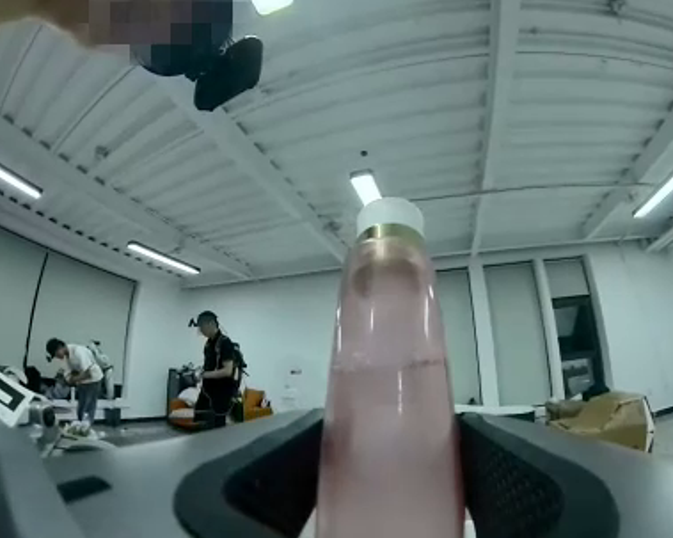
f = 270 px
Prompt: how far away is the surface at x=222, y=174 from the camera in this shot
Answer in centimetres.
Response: 258

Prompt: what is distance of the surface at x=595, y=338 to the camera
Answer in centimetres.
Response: 258

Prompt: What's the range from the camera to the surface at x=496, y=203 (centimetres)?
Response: 265

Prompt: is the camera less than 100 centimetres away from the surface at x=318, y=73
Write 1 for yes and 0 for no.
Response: 0

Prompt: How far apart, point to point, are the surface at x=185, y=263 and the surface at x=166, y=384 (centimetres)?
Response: 264

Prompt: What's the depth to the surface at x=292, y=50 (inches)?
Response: 56

